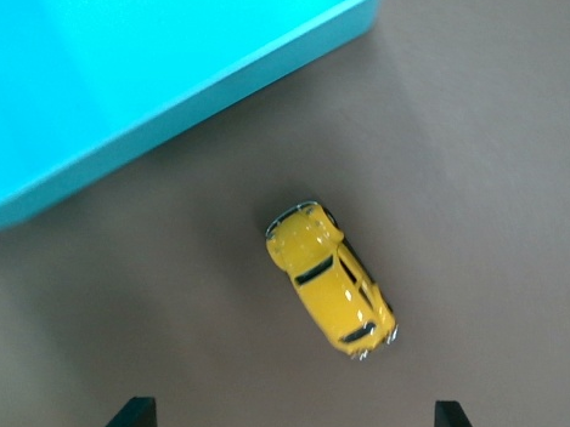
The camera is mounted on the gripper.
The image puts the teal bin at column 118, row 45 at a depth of 0.328 meters.
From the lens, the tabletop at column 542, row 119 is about 0.284 meters away.
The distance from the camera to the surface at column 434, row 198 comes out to 0.306 meters.
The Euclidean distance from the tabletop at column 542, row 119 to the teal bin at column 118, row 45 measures 0.281 meters.
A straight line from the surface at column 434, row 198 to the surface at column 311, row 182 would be 0.083 meters long.
